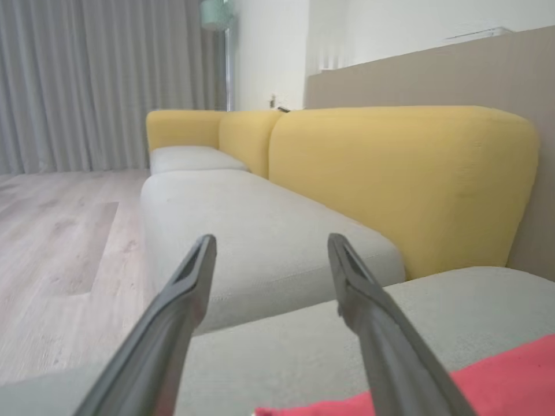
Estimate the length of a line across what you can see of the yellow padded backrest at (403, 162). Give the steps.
True size ≈ 42.7 cm
Endpoints: (403, 107), (403, 257)
Size in the image = 257 − 107 = 150 px
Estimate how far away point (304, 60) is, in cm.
171.4
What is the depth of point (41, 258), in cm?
122.6
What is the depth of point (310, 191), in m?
1.189
